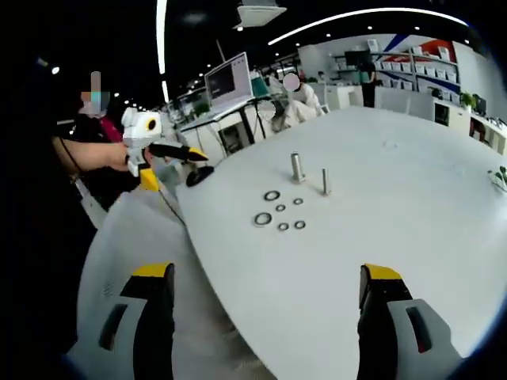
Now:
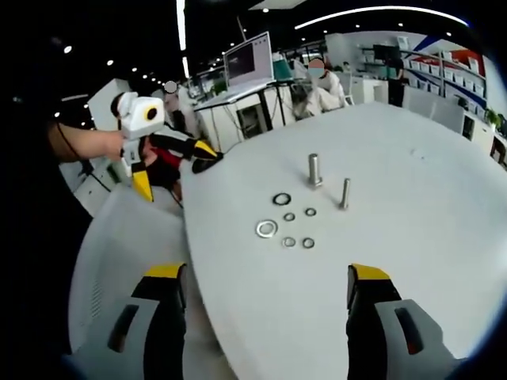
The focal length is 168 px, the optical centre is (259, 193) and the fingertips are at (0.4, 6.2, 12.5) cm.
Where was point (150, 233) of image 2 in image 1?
[155, 237]
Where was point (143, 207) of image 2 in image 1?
[147, 215]
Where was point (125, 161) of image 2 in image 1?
[132, 163]
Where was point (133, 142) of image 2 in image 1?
[136, 148]
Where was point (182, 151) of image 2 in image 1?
[178, 156]
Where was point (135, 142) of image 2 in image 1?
[139, 149]
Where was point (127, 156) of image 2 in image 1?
[133, 159]
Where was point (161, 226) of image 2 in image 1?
[164, 232]
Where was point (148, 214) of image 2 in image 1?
[151, 223]
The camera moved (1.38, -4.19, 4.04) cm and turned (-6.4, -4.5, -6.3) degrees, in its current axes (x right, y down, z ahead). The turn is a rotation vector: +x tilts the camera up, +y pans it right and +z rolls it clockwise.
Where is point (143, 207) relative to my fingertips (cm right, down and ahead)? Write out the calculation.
Match in image 1: (147, 215)
Lens distortion: too large to triangulate
Estimated depth ≈ 26.6 cm
Right of the camera ≈ -22.2 cm
Down from the camera ≈ 2.8 cm
Offset = (right, down, depth) - fingertips = (-22.2, 2.8, 26.6) - (0.4, 6.2, 12.5) = (-22.6, -3.4, 14.1) cm
Would the fingertips close on that exact spot? no
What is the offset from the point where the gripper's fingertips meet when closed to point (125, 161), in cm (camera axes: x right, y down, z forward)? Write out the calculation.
Match in image 1: (132, 163)
Lens distortion: too large to triangulate
Estimated depth ≈ 18.8 cm
Right of the camera ≈ -20.0 cm
Down from the camera ≈ -4.8 cm
Offset = (right, down, depth) - fingertips = (-20.0, -4.8, 18.8) - (0.4, 6.2, 12.5) = (-20.4, -11.0, 6.3) cm
Would the fingertips close on that exact spot? no
